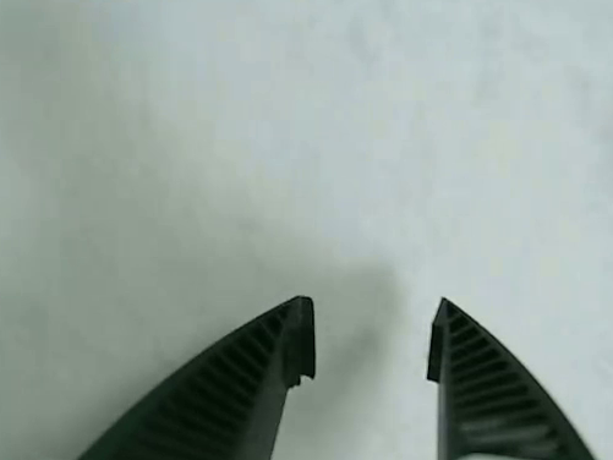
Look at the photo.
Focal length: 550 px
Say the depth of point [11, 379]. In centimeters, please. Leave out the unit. 15.4
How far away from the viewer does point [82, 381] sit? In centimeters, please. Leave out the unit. 15.4
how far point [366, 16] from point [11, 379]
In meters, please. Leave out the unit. 0.142
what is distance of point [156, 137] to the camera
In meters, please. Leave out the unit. 0.159
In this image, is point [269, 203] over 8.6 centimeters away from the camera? yes
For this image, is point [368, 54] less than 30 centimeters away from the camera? yes
